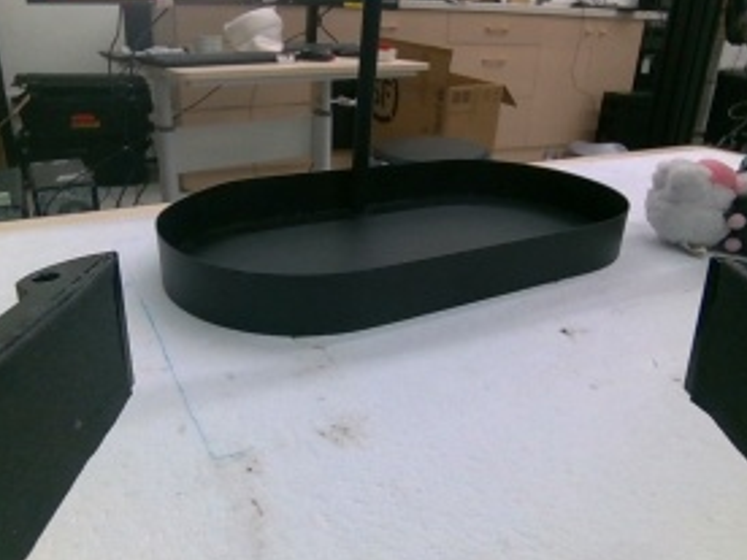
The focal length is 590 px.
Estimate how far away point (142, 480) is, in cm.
18.1
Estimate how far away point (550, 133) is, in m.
3.375
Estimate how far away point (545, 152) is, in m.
3.415
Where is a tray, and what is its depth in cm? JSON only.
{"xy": [318, 252], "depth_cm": 35.1}
